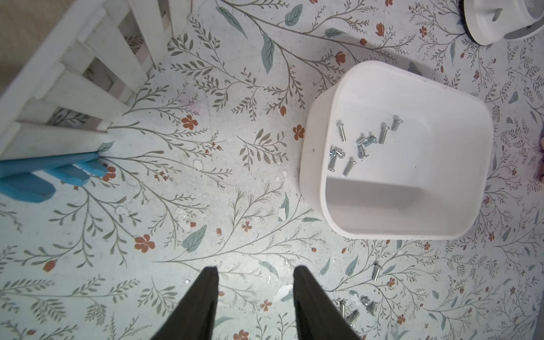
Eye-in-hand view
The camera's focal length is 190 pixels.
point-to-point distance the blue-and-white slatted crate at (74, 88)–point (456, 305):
59 centimetres
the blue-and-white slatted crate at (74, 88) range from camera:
10 centimetres
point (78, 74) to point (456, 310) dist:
59 centimetres
